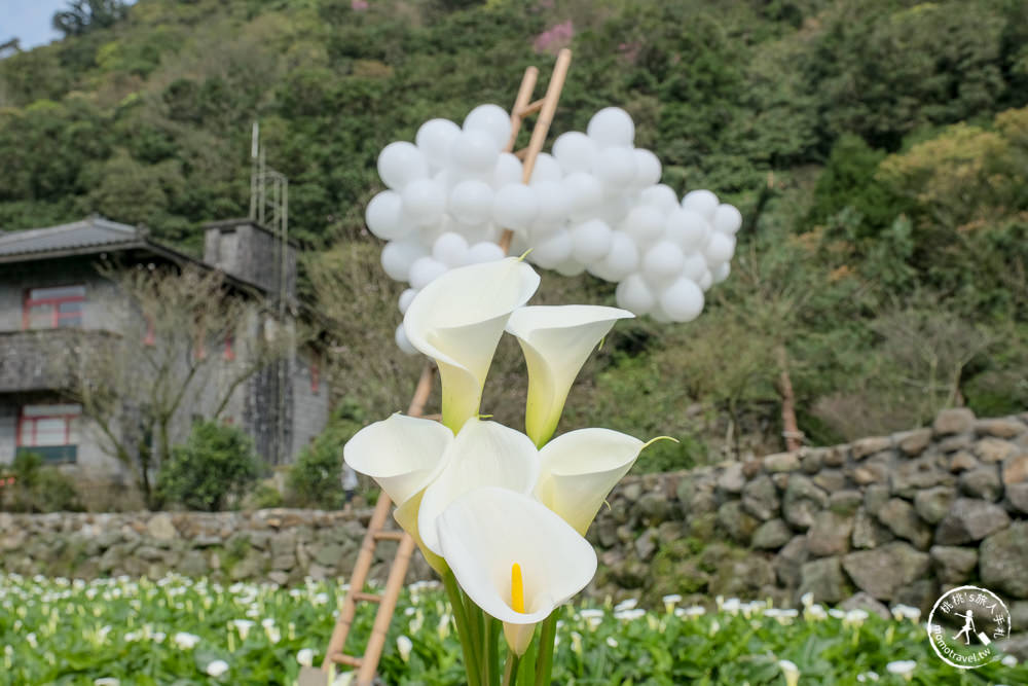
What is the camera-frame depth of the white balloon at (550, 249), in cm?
308.4
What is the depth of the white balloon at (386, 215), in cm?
311.7
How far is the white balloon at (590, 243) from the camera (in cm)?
307.0
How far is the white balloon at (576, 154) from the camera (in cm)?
315.2
